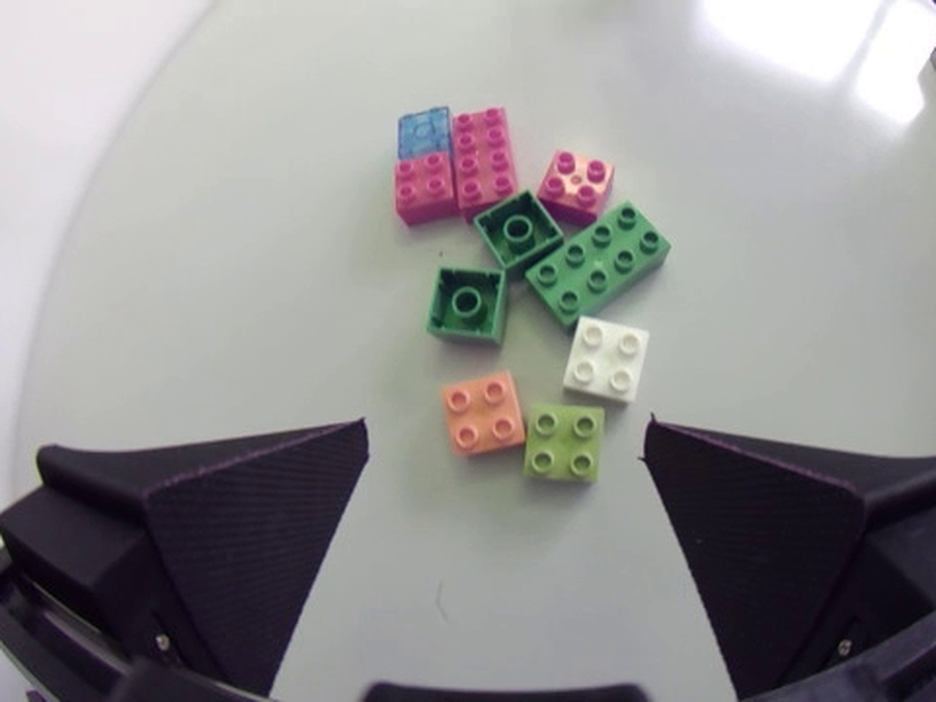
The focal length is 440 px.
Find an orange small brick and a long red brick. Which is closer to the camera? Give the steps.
Orange small brick: pixel (480, 414), depth ≈ 18.5 cm
Long red brick: pixel (480, 158), depth ≈ 22.1 cm
Comparison: 18.5 < 22.1
Closer: orange small brick
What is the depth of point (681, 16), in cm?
25.8
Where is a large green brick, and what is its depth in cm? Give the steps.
Location: (597, 262)
Edges: (544, 303), (652, 225)
Size in pixels = sqrt((652 - 544)^2 + (303 - 225)^2) = 133 px
Actual size ≈ 6.1 cm
Distance from the camera = focal length * actual size / size in pixels = 440 * 6.1 / 133 = 20.2 cm
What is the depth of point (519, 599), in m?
0.177
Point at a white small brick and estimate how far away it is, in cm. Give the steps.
Location: (607, 359)
Edges: (569, 351), (641, 368)
Size in pixels = sqrt((641 - 569)^2 + (368 - 351)^2) = 74 px
Actual size ≈ 3.2 cm
Distance from the camera = focal length * actual size / size in pixels = 440 * 3.2 / 74 = 19.0 cm
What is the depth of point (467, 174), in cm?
21.7
